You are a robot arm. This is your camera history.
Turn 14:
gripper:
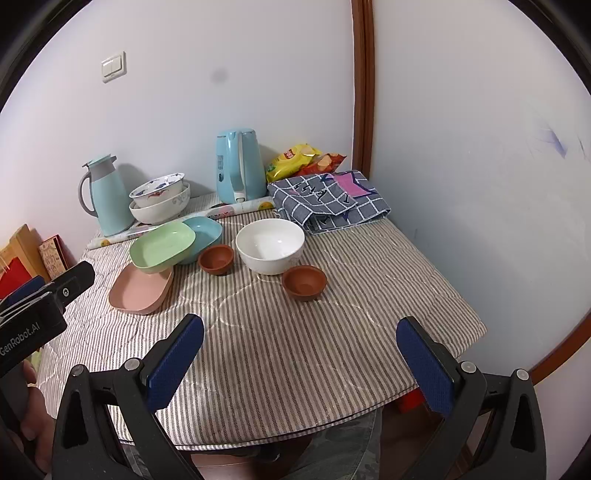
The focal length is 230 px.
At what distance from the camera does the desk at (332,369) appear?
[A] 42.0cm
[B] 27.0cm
B
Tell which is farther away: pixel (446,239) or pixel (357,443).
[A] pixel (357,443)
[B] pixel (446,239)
B
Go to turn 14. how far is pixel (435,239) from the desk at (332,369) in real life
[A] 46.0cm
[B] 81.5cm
A
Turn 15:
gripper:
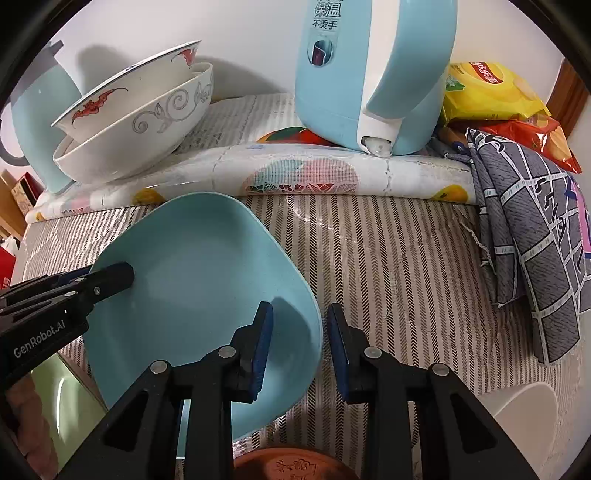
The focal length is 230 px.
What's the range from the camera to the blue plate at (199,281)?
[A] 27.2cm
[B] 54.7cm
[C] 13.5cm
C
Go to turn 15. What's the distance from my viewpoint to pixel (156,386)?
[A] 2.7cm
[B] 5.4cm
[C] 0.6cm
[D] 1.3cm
B
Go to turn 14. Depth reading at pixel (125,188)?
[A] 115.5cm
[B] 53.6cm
B
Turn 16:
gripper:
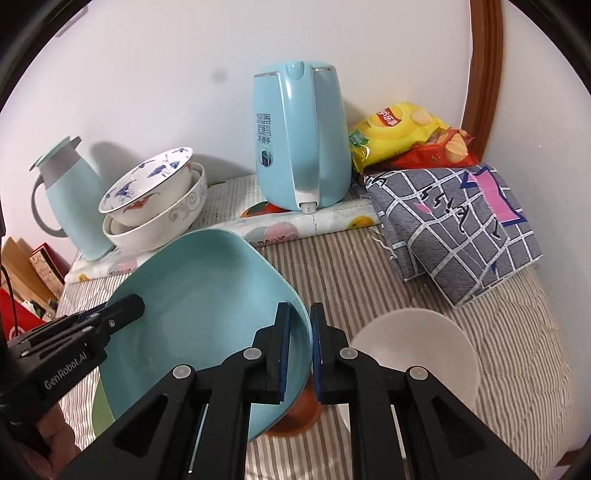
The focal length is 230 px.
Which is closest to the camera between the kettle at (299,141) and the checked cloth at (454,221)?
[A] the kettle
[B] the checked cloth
A
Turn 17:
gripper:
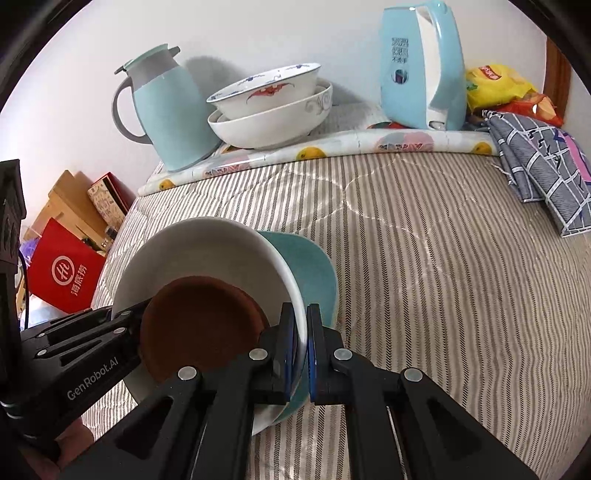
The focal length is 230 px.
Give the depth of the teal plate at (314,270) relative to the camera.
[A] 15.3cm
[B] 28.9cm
A
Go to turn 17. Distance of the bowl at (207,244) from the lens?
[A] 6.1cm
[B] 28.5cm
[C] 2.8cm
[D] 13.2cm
D
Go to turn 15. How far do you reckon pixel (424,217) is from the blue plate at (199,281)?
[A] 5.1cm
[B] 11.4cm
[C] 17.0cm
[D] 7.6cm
C
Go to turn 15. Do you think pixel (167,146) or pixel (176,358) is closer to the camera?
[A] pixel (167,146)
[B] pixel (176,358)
B
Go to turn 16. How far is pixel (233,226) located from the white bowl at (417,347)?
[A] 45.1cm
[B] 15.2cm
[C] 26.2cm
C
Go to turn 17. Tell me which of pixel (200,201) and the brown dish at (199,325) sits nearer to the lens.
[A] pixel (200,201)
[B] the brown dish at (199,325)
B
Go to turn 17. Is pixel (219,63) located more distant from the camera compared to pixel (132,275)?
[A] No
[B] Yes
B
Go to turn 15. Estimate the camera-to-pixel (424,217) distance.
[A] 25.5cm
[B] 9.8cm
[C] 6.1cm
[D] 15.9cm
D
